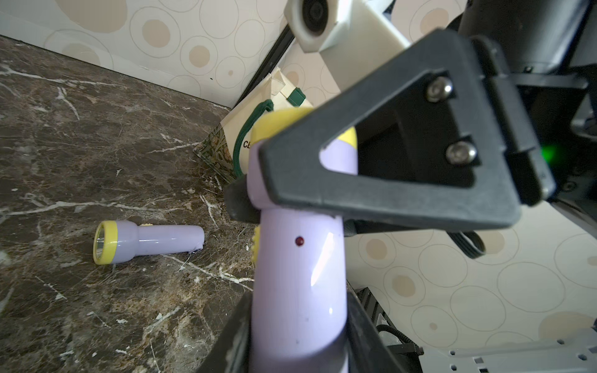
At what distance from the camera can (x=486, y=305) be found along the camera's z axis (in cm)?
49.4

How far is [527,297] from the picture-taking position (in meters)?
0.46

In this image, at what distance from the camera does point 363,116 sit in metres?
0.06

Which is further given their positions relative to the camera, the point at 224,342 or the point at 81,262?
the point at 81,262

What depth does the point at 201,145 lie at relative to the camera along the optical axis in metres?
0.48

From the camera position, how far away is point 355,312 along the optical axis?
7.8 centimetres

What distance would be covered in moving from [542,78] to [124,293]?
1.235 feet

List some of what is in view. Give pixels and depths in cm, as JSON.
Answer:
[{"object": "lilac flashlight", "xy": [299, 291], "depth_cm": 6.7}]

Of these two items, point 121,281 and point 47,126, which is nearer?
point 121,281

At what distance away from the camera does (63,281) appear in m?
0.21

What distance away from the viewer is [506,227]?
0.207ft

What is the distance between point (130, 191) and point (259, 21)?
0.56 m

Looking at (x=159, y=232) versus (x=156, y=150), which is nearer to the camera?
(x=159, y=232)

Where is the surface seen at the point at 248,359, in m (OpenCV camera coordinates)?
(-0.016, 0.056, 0.072)

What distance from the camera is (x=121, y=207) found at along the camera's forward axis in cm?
29.3

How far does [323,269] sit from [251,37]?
28.63 inches

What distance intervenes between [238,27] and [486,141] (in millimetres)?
691

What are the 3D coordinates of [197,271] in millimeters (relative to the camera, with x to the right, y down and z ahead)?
(-146, 119, 312)
